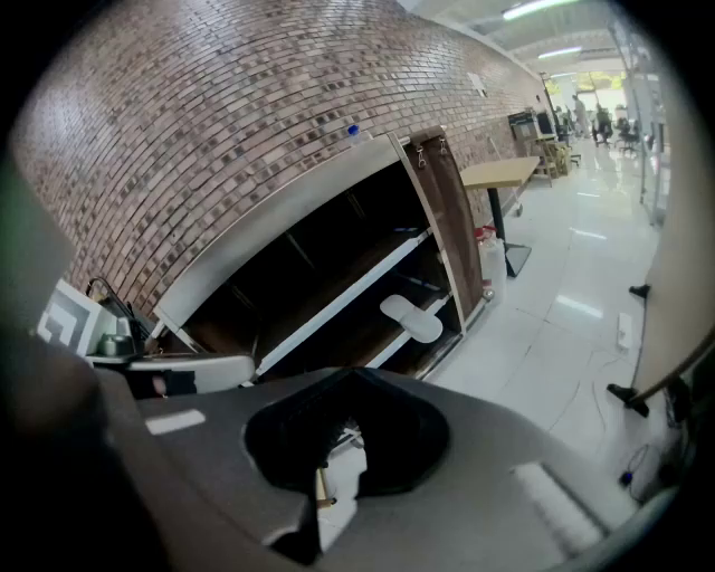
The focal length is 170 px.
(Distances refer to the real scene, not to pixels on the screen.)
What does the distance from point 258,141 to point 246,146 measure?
6.5 centimetres

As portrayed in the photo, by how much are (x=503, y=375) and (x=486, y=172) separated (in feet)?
3.91

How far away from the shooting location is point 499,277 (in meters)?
0.84

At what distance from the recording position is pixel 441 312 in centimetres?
78.2

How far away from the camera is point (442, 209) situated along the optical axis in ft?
1.75

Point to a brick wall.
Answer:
(222, 124)

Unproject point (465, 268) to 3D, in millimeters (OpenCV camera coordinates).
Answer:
(486, -69, 680)

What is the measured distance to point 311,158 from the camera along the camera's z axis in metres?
0.73

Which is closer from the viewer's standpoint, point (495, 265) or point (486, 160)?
point (495, 265)

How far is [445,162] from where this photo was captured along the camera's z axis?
18.86 inches

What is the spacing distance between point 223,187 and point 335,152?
59.0 centimetres

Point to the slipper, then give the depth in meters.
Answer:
(411,317), 0.647 meters

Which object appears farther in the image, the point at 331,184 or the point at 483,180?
the point at 483,180

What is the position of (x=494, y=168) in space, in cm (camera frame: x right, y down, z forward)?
(90.4, -76.4, 79.4)

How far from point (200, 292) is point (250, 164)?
2.279 feet

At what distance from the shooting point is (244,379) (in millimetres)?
116

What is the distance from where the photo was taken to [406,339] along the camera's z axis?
628 millimetres

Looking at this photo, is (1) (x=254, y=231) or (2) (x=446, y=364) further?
(2) (x=446, y=364)

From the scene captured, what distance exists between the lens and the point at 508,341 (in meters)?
0.74
